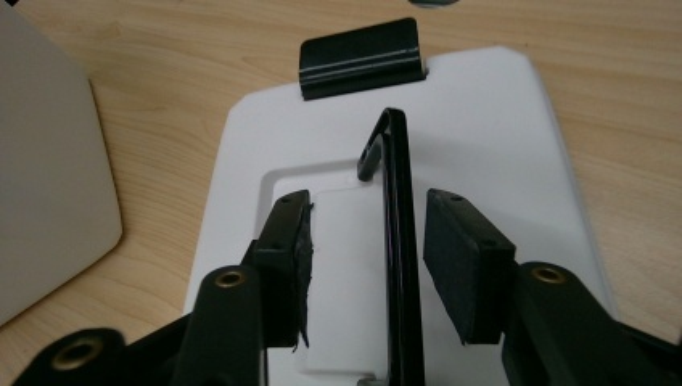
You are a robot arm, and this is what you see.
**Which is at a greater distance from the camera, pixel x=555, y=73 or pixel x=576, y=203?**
pixel x=555, y=73

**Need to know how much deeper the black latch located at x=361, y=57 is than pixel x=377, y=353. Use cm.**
approximately 5.2 cm

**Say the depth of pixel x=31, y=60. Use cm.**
approximately 24.4 cm

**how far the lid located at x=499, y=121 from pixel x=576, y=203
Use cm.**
approximately 5.0 cm

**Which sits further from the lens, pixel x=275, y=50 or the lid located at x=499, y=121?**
pixel x=275, y=50

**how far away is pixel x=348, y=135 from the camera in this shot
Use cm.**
approximately 18.3 cm

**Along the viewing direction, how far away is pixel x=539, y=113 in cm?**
approximately 16.1 cm

